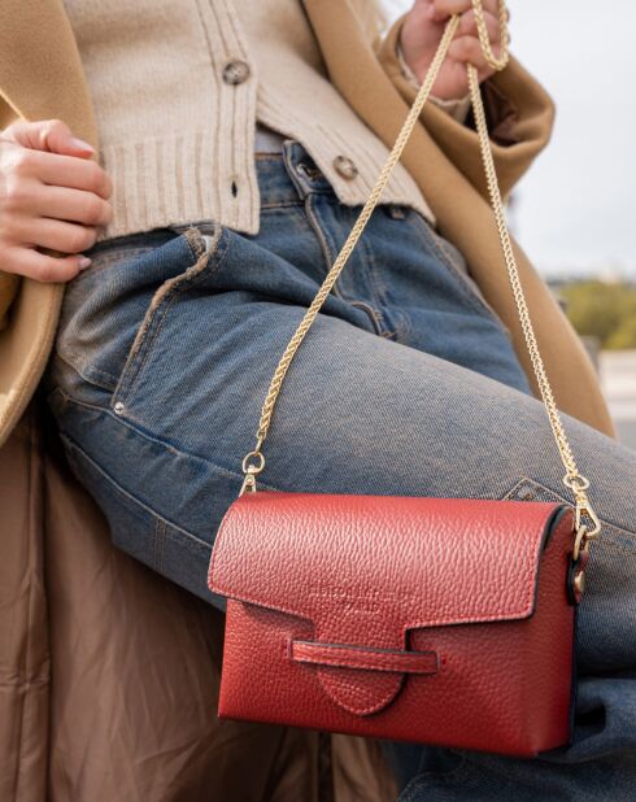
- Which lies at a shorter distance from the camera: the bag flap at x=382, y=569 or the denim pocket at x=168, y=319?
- the bag flap
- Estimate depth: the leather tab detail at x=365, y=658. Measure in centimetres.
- ~76.7 cm
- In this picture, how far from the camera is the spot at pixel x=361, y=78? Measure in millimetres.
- ~1116 mm
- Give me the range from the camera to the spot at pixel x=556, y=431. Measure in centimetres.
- ~84.0 cm
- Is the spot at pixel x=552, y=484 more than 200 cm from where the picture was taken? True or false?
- false
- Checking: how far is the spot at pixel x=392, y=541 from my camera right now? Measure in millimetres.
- ~771 mm
